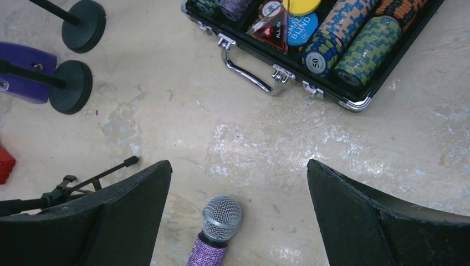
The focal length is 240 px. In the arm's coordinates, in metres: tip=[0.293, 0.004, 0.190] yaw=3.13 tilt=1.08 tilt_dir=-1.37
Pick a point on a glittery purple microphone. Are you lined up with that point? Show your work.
Glittery purple microphone: at (222, 209)
Where the gripper would land if lowered vertically: (288, 185)
Error right in the image ≈ -0.074 m
Error up in the image ≈ -0.029 m
Image right, in the arm's axes = (cos(yaw), sin(yaw)) = (cos(3.13), sin(3.13)) = (-1.000, 0.012)
Image up, in the arm's axes = (-sin(yaw), cos(yaw)) = (-0.012, -1.000)
Move = error right × image right + error up × image up = -0.074 × (-1.000, 0.012) + (-0.029) × (-0.012, -1.000) = (0.074, 0.028) m
Target = tip + move = (0.293, 0.004) + (0.074, 0.028) = (0.367, 0.032) m
Length of the move = √(0.074² + 0.028²) = 0.079 m
Lined up (within 0.02 m)? 0.079 ≥ 0.02, so no
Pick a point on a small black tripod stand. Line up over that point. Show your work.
Small black tripod stand: at (12, 207)
Where the gripper would land if lowered vertically: (288, 185)
Error right in the image ≈ -0.300 m
Error up in the image ≈ -0.027 m
Image right, in the arm's axes = (cos(yaw), sin(yaw)) = (cos(3.13), sin(3.13)) = (-1.000, 0.012)
Image up, in the arm's axes = (-sin(yaw), cos(yaw)) = (-0.012, -1.000)
Move = error right × image right + error up × image up = -0.300 × (-1.000, 0.012) + (-0.027) × (-0.012, -1.000) = (0.300, 0.023) m
Target = tip + move = (0.293, 0.004) + (0.300, 0.023) = (0.593, 0.027) m
Length of the move = √(0.300² + 0.023²) = 0.301 m
Lined up before the move (within 0.02 m)? 0.301 ≥ 0.02, so no
